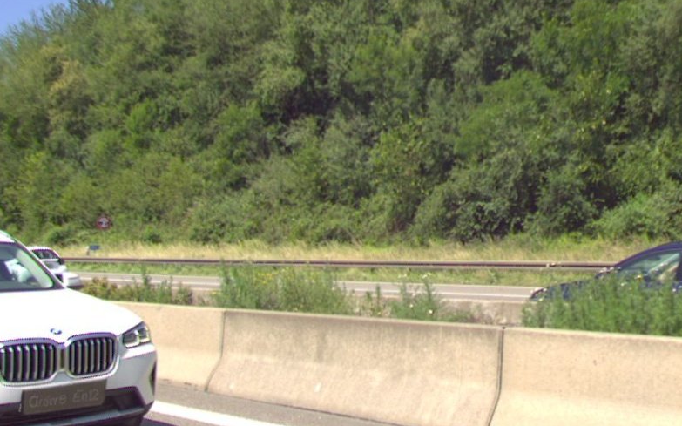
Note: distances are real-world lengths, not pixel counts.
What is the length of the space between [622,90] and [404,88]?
1274 centimetres

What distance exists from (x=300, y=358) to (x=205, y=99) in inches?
2360

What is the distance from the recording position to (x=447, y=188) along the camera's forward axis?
130 feet

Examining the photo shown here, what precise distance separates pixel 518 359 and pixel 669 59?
30.5 metres

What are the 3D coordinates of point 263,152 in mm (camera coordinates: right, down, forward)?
(-5188, -4019, 60024)

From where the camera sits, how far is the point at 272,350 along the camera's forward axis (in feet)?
27.3

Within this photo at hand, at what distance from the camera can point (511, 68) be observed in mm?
49924

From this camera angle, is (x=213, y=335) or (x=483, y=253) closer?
(x=213, y=335)

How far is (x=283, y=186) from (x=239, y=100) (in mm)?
16872

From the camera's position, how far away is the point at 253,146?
194 feet

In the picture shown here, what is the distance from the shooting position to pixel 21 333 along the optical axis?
7.14 metres

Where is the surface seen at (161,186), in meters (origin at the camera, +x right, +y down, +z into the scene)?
(-13.11, -1.86, 65.53)

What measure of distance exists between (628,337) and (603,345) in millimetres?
196

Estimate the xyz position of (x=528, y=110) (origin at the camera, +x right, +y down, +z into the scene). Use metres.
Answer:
(9.16, -4.88, 41.91)

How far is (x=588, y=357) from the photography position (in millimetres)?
5931

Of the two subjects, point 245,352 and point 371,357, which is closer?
point 371,357

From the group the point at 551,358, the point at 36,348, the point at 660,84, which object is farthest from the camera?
the point at 660,84

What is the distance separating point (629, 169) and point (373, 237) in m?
14.1

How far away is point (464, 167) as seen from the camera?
41996 mm

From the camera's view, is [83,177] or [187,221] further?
[83,177]

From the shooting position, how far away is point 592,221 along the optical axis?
35936 millimetres

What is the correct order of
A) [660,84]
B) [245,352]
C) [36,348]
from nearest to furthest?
[36,348] < [245,352] < [660,84]

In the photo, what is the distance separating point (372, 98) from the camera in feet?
182
